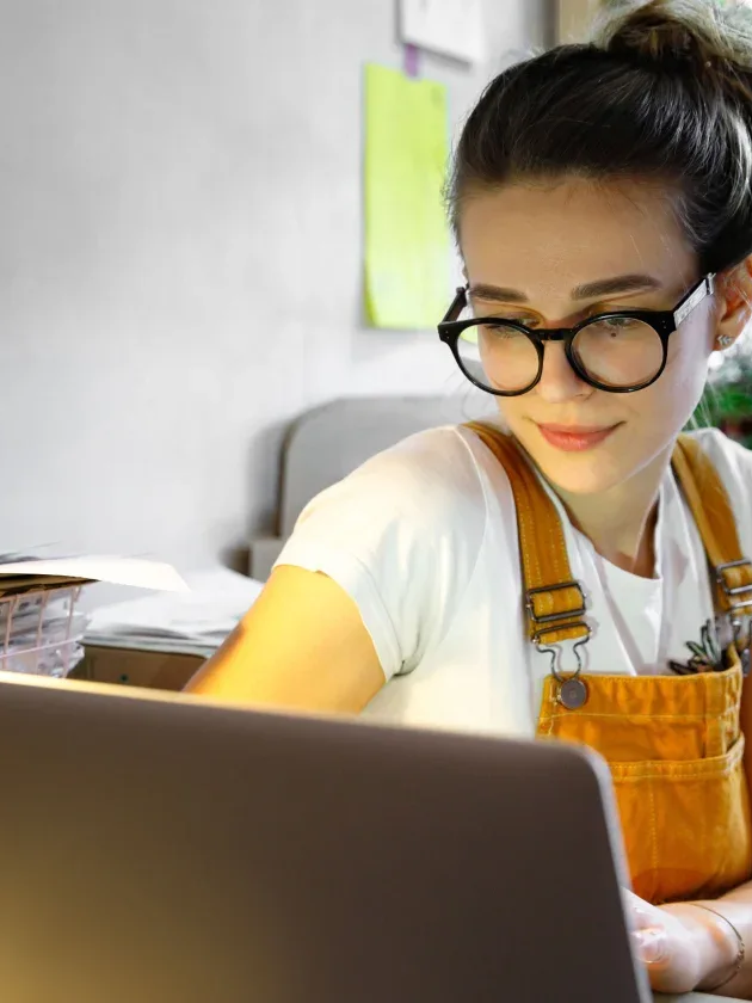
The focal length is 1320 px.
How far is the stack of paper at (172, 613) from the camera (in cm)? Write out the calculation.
Edge pixels: (83, 641), (261, 585)
Real span: about 17.7 cm
Span in pixels = sqrt((261 - 83)^2 + (641 - 585)^2) = 187 px
Depth = focal length * real span / span in pixels = 1320 * 17.7 / 187 = 124.9 cm
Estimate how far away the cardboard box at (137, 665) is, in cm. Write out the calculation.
Edge pixels: (79, 661), (195, 672)
Real span: about 10.5 cm
Span in pixels = sqrt((195 - 79)^2 + (672 - 661)^2) = 117 px
Depth = focal length * real span / span in pixels = 1320 * 10.5 / 117 = 118.5 cm
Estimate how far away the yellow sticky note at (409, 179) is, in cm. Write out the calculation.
Edge pixels: (409, 75), (409, 330)
Real span: about 37.7 cm
Span in pixels = 330 - 75 = 255 px
Depth = focal length * real span / span in pixels = 1320 * 37.7 / 255 = 195.2 cm
